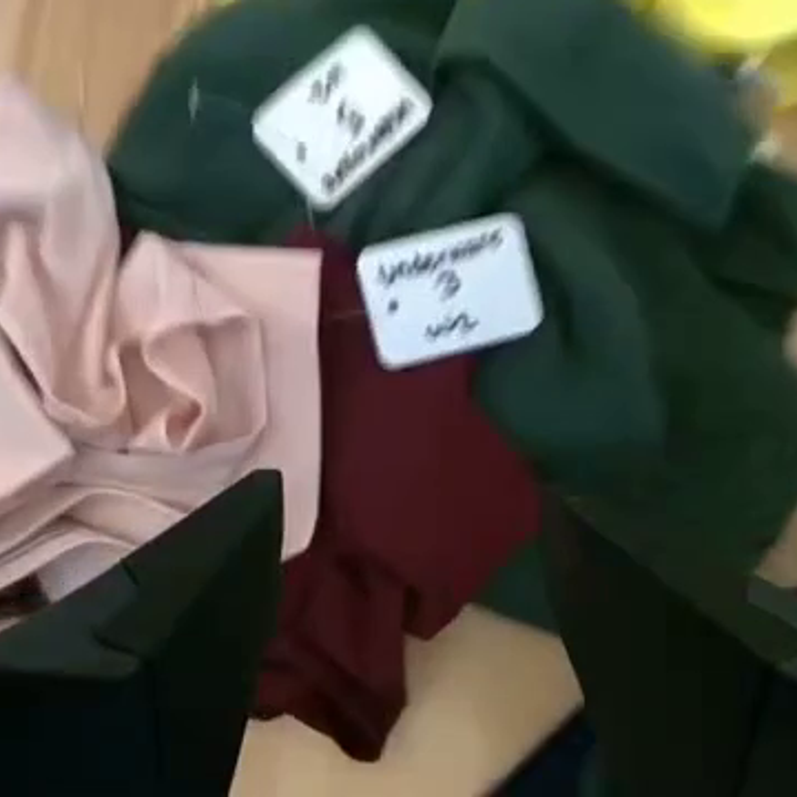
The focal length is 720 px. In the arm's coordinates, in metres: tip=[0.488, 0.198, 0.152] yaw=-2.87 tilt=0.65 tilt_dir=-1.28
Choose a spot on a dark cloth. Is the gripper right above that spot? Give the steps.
Dark cloth: at (428, 512)
Spot straight below the gripper: (387, 568)
Error right in the picture ≈ 0.013 m
Error up in the picture ≈ 0.016 m
Picture right, in the arm's axes = (cos(yaw), sin(yaw)) = (cos(-2.87), sin(-2.87)) = (-0.963, -0.268)
Picture up, in the arm's axes = (-sin(yaw), cos(yaw)) = (0.268, -0.963)
Move = error right * picture right + error up * picture up = 0.013 * (-0.963, -0.268) + 0.016 * (0.268, -0.963) = (-0.008, -0.019) m
New position = tip + move = (0.488, 0.198) + (-0.008, -0.019) = (0.480, 0.179) m
Distance to move = sqrt((-0.008)^2 + (-0.019)^2) = 0.021 m
Lined up (within 0.02 m)? 0.021 >= 0.02, so no
